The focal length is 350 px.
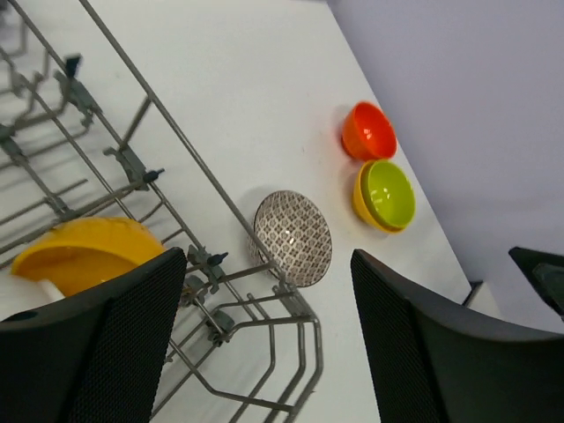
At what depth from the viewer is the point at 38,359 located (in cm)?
6.0

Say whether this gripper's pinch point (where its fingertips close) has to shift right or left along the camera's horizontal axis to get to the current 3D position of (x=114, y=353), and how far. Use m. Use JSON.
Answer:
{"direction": "left", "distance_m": 0.037}

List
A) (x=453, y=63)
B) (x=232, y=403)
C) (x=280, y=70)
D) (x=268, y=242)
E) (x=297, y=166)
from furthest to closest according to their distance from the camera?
(x=453, y=63) → (x=280, y=70) → (x=297, y=166) → (x=268, y=242) → (x=232, y=403)

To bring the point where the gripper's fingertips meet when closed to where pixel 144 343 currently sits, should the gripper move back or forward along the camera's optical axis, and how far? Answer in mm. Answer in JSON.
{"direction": "back", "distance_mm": 44}

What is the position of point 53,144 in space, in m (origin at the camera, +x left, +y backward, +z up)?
(0.226, -0.339, 0.069)

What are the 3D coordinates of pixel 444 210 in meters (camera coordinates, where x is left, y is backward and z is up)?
(-0.365, -0.766, 0.009)

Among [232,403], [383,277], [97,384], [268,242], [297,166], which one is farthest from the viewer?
[297,166]

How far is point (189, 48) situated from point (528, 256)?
52.0 cm

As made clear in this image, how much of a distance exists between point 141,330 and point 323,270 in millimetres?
335

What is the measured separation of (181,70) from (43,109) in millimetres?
181

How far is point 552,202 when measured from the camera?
623 mm

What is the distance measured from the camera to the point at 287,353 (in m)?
0.423

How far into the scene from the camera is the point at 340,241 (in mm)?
540

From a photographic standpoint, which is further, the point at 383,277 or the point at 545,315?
the point at 545,315

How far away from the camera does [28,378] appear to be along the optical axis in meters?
0.060

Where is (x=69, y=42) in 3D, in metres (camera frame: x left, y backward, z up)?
(0.238, -0.383, 0.192)

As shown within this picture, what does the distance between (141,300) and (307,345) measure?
1.239ft

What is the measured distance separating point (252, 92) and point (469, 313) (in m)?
0.503

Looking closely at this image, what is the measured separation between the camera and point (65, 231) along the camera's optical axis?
0.742 ft

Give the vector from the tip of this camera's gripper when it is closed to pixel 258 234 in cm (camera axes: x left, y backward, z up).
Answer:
(2.1, -26.3, -0.7)

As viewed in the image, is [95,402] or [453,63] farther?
[453,63]

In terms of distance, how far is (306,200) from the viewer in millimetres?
438

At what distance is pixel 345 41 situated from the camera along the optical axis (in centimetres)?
74.6

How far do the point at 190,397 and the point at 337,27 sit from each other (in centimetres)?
74.4

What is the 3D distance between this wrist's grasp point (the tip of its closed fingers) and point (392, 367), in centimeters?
7.0

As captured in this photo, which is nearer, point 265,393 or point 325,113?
point 265,393

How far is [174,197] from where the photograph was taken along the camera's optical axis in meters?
0.400
